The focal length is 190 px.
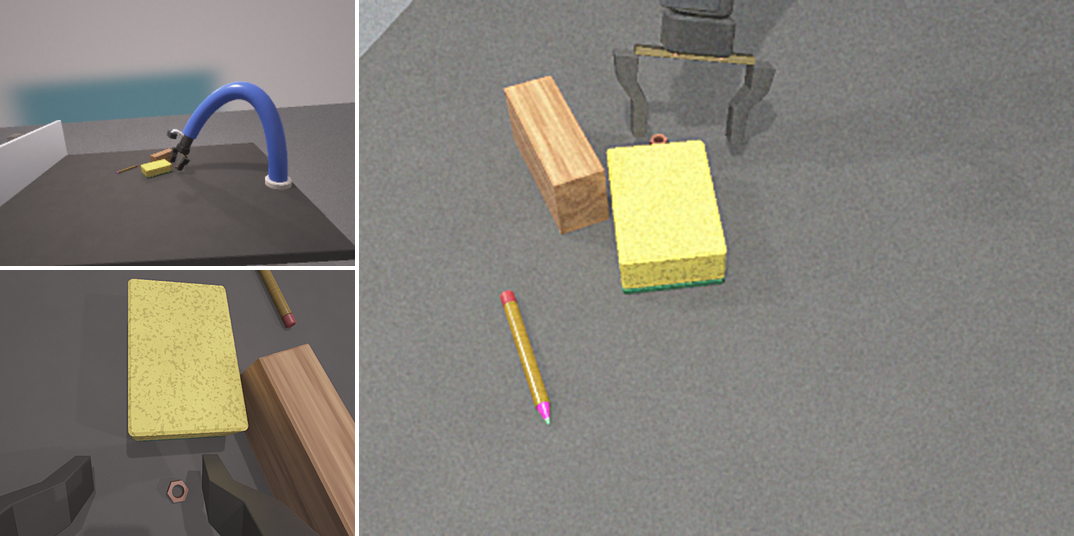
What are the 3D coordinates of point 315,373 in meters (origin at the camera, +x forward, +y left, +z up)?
(0.116, -0.083, 0.018)

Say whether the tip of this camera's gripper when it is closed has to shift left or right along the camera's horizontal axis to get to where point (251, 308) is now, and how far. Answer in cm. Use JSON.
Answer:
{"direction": "right", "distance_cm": 9.4}

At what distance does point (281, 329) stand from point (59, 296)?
21.1 centimetres

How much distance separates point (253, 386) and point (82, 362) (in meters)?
0.13

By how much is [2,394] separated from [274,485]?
207mm

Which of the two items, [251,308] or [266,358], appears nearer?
[266,358]

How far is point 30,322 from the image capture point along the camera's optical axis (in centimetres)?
15.7

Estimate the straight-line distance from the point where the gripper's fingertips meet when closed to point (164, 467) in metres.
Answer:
0.03

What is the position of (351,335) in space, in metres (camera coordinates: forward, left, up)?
(0.207, -0.187, 0.073)

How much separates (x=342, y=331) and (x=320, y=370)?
13.9cm

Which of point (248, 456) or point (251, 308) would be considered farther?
point (251, 308)

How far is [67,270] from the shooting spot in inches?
6.93

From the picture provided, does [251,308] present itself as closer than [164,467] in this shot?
No

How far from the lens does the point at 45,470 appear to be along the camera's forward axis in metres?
0.13

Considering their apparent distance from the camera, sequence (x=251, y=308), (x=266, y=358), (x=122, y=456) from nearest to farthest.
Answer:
(x=266, y=358)
(x=122, y=456)
(x=251, y=308)

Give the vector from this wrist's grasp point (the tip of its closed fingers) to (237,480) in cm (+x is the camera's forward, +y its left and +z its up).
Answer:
(2.8, -6.4, -1.6)

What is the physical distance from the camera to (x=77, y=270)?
17.8 centimetres

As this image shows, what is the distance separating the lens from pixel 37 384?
0.14m

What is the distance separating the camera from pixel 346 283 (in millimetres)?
230

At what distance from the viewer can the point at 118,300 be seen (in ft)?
0.58

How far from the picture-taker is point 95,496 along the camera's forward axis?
0.13 m

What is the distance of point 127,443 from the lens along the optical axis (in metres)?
0.14

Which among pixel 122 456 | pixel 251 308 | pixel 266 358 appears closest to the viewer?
pixel 266 358

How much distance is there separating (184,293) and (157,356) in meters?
0.06

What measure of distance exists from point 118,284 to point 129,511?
0.631ft

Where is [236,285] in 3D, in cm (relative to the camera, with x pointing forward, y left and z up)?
(20.2, -6.2, 12.4)
